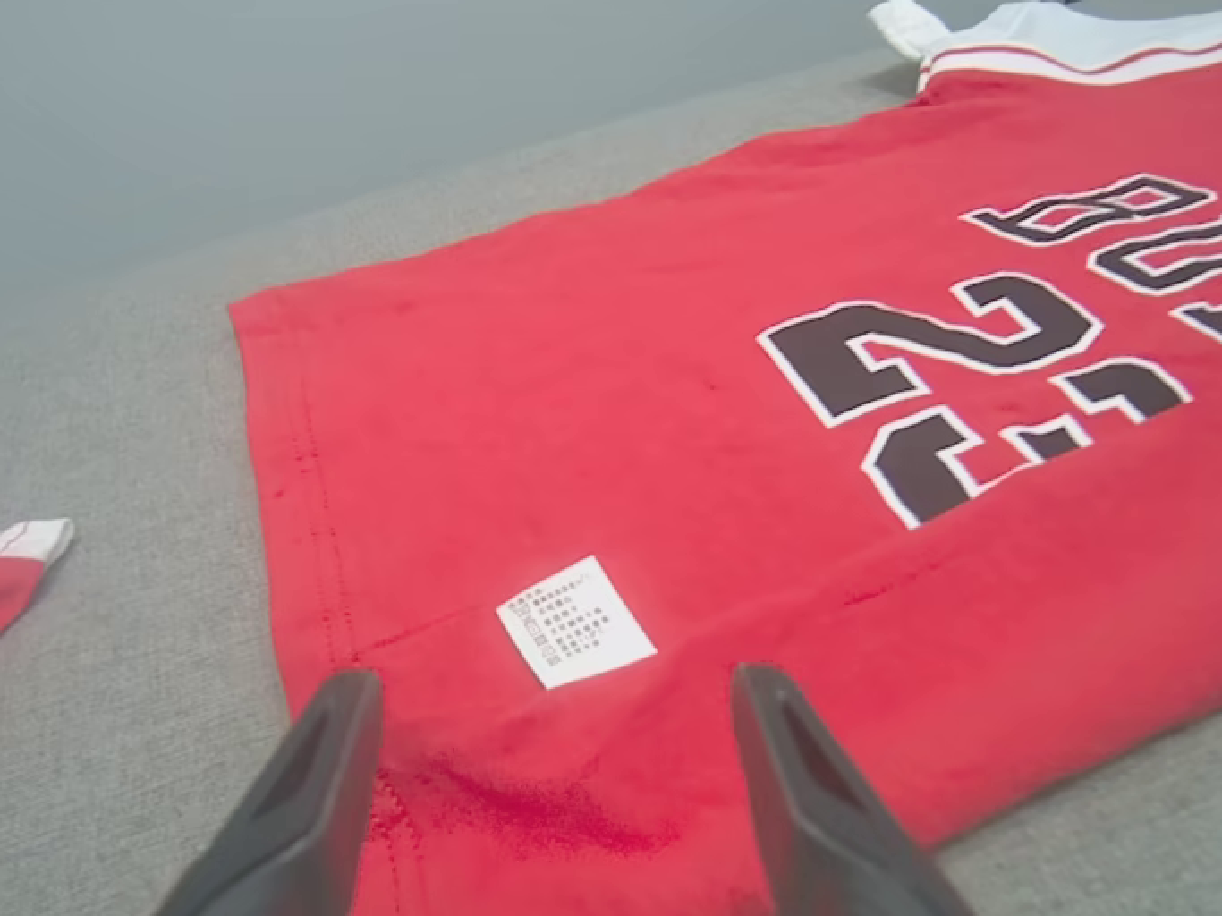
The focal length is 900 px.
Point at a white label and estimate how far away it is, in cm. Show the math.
Location: (577, 632)
Opposite edges: (528, 661), (621, 600)
Apparent size = sqrt((621 - 528)**2 + (661 - 600)**2) = 111 px
Physical size ~ 2.4 cm
Depth = focal length * physical size / apparent size = 900 * 2.4 / 111 = 19.5 cm
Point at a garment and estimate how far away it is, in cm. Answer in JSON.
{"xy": [1052, 396], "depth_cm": 21.6}
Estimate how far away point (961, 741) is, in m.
0.164
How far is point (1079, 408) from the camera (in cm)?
21.2
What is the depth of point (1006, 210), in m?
0.273
